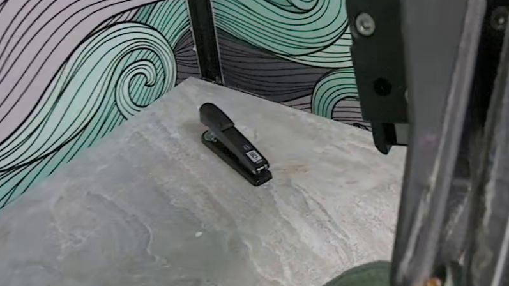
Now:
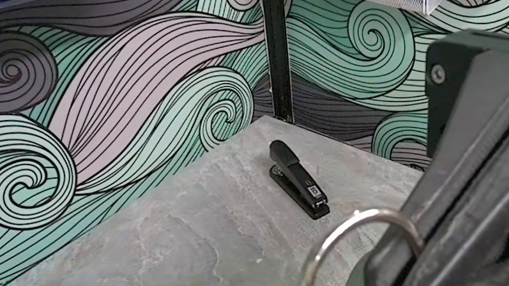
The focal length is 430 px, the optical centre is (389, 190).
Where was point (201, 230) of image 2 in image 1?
[128, 206]
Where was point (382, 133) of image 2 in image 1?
[321, 92]
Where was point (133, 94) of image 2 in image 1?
[29, 55]
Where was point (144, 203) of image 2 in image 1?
[56, 181]
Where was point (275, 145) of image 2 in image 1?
[205, 109]
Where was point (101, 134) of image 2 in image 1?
out of view
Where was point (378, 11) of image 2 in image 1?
out of view
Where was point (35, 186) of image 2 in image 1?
out of view
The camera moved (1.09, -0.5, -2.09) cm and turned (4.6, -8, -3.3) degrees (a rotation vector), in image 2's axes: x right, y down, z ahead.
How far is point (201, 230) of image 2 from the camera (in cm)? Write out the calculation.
Match in image 1: (128, 206)
Lens distortion: small
With the camera's turn undone = (128, 206) rotated by (-4.6, 8, 3.3) degrees = (202, 226)
Disparity in y = 226 - 230 = -4 px, too small to triangulate
Depth by eye ≈ 64.9 cm
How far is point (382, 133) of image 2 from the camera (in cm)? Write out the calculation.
Match in image 1: (321, 92)
Lens distortion: small, but non-square pixels can throw off triangulation
Depth by eye ≈ 88.5 cm
